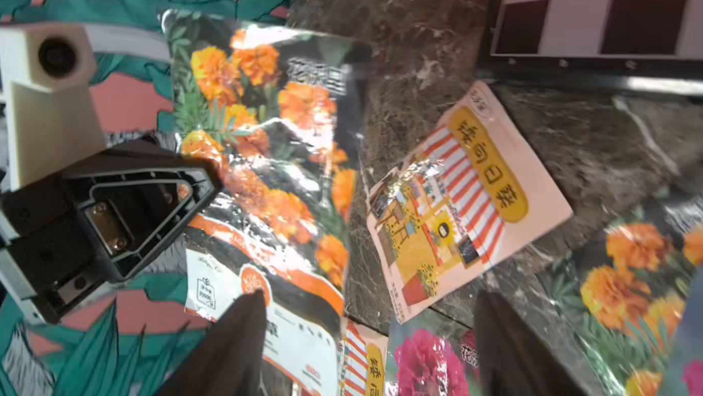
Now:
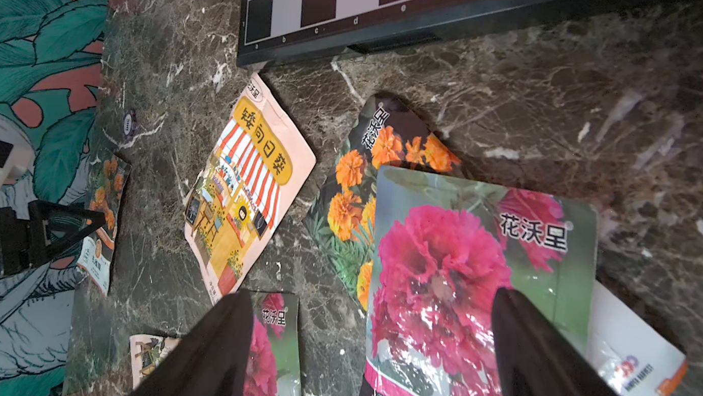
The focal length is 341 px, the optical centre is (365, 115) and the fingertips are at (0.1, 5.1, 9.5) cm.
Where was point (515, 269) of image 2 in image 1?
out of view
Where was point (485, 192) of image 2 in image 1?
out of view
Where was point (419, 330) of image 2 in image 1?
out of view
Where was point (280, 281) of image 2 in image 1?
[489, 323]
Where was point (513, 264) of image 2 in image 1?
out of view
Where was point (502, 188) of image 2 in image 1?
out of view
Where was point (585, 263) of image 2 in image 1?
out of view
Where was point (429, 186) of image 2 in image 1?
out of view
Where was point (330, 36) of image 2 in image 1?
[660, 77]
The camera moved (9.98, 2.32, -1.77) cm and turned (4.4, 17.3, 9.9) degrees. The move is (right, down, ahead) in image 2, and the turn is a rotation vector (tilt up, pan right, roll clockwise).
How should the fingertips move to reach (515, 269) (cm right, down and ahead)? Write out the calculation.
Match in image 1: out of view, so can't triangulate
Estimated depth ≈ 14.8 cm
Right of the camera ≈ 6.5 cm
Down from the camera ≈ 6.2 cm
From the fingertips = (right, down, depth) - fingertips = (6.5, 6.2, 14.8) - (0.1, 5.1, 9.5) = (6.4, 1.1, 5.3) cm
Between the fingers? no
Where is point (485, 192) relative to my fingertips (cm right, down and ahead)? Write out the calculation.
Match in image 1: out of view, so can't triangulate
Estimated depth ≈ 15.9 cm
Right of the camera ≈ 5.6 cm
Down from the camera ≈ 3.4 cm
From the fingertips = (right, down, depth) - fingertips = (5.6, 3.4, 15.9) - (0.1, 5.1, 9.5) = (5.5, -1.7, 6.4) cm
Between the fingers? no
